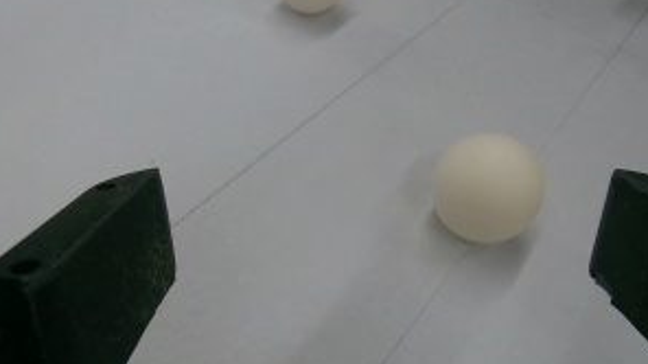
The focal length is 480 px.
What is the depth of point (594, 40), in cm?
28.0
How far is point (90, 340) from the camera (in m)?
0.07
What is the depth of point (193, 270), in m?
0.17
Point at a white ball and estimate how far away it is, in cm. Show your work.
Pixel: (489, 172)
Endpoints: (434, 188), (544, 188)
Apparent size = 544 - 434 = 110 px
Real size ~ 3.8 cm
Distance = focal length * real size / apparent size = 480 * 3.8 / 110 = 16.6 cm
